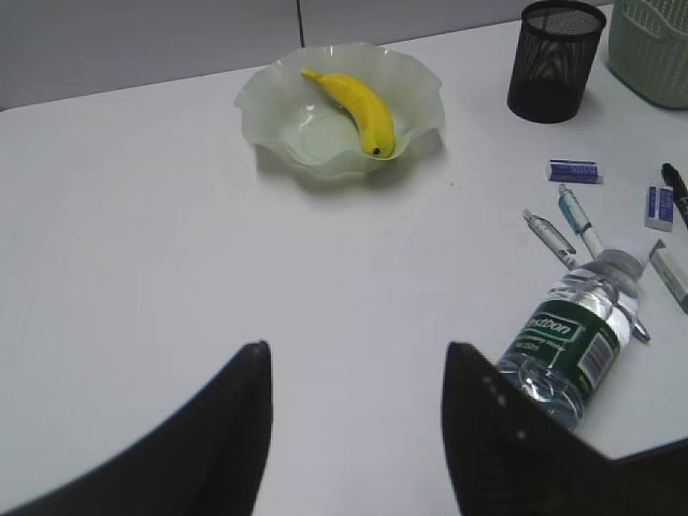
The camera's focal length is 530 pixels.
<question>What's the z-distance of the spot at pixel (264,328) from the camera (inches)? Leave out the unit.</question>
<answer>16.4</answer>
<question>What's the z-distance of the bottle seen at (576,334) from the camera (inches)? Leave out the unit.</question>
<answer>13.2</answer>
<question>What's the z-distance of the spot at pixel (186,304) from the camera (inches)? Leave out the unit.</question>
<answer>17.2</answer>
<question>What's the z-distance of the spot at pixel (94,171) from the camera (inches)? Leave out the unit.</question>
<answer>22.0</answer>
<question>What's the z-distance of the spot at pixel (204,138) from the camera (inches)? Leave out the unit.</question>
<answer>23.2</answer>
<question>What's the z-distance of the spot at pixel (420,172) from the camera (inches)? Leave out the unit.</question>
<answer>21.0</answer>
